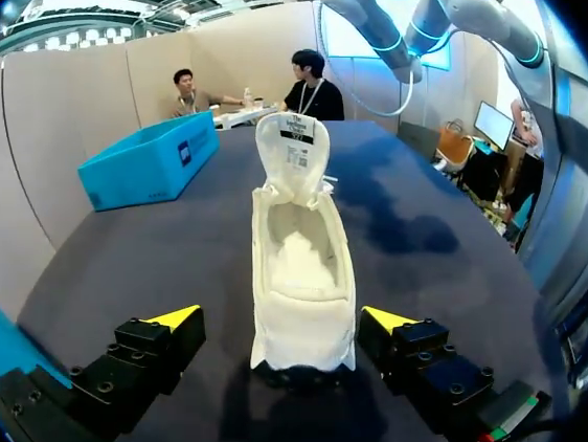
The depth at the surface at x=394, y=221 is three hundred twenty-eight millimetres.
In this photo, of the surface at x=378, y=178 and the surface at x=162, y=263, the more distant one is the surface at x=378, y=178.
The distance separating the surface at x=175, y=343 and the surface at x=162, y=263 is roughly two hundred fifty-five millimetres.
When the surface at x=194, y=227 and the surface at x=175, y=343 are compared by camera distance, the farther is the surface at x=194, y=227.
A string stretched from the surface at x=252, y=86 to the surface at x=378, y=178 would measure two thousand one hundred sixty-seven millimetres.
The surface at x=252, y=86 lies at roughly two thousand thirty millimetres from the camera.
The surface at x=139, y=175 has a depth from the camera of three hundred eighty-six millimetres.
